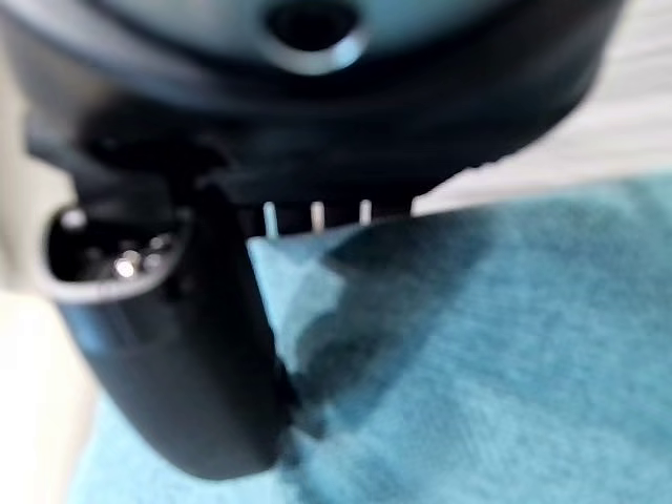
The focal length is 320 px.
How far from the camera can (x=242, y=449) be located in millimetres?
88

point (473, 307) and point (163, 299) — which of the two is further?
point (473, 307)

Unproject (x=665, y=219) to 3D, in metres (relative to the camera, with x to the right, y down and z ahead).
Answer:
(0.118, -0.015, 0.113)

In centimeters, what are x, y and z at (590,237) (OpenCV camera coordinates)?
(9.5, -0.9, 11.8)

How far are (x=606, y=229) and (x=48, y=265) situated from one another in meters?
0.166

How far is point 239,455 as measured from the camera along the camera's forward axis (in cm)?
9.0

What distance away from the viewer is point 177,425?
3.00 inches

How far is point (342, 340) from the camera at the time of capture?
0.442ft

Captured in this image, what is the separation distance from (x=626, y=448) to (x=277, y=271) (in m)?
0.144

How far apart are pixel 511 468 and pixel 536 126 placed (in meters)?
0.103

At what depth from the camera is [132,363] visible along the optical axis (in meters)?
0.065

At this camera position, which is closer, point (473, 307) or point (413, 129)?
point (413, 129)

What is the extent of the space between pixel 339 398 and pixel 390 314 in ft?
0.130

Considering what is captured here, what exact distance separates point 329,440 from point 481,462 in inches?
2.15

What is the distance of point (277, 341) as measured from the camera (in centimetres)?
15.0

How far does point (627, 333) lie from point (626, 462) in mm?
39

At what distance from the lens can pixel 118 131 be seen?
5.5 cm

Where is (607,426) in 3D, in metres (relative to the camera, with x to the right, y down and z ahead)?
(0.084, 0.051, 0.098)

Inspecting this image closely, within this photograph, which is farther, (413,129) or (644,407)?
(644,407)

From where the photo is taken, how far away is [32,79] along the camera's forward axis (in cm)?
5.0

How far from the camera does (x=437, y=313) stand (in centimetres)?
12.4
